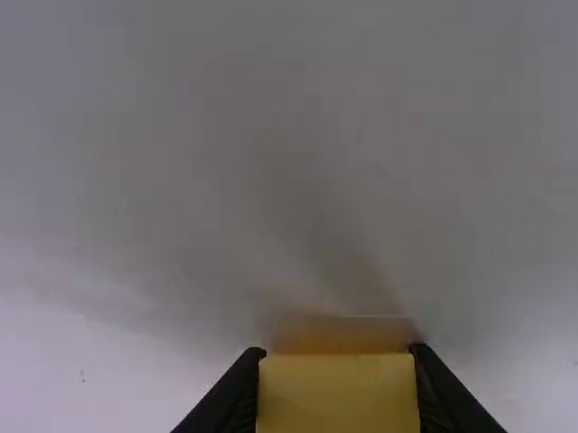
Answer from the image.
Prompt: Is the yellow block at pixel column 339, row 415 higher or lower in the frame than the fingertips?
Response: Lower.

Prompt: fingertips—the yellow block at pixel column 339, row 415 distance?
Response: 15 millimeters.

